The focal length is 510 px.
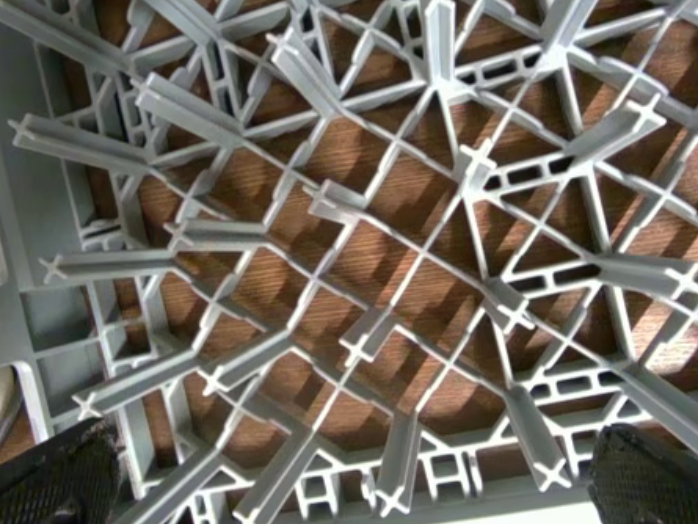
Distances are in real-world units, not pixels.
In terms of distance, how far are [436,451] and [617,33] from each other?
21.1 cm

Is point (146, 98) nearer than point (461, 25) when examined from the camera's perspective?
Yes

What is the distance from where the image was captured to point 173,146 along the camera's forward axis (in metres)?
0.271

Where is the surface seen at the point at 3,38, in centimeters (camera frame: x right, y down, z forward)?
(-17.0, -11.0, 25.0)

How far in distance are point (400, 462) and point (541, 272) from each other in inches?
4.18

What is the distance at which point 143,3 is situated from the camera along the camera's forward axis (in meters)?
0.264

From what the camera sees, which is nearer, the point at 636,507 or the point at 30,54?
the point at 636,507

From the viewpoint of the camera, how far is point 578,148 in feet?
0.700

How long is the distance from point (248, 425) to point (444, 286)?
0.130 meters

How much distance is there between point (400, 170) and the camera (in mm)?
255

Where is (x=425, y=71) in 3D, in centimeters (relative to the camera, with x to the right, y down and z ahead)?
(3.6, -8.9, 23.6)

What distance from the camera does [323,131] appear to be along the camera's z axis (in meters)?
0.256

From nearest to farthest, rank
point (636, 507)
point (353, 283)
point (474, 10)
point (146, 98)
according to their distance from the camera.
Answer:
point (636, 507) < point (146, 98) < point (474, 10) < point (353, 283)

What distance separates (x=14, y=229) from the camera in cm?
23.5

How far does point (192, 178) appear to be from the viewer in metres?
0.273

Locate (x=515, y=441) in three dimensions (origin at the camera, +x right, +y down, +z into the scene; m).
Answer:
(0.080, 0.086, 0.242)

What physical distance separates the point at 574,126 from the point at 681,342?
114 millimetres

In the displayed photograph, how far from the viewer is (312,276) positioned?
10.00 inches

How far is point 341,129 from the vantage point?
0.260 metres

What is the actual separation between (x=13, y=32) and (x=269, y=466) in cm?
24.7

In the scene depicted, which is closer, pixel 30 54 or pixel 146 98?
pixel 146 98

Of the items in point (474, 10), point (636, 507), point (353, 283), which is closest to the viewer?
point (636, 507)

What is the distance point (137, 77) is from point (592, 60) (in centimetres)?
22.4
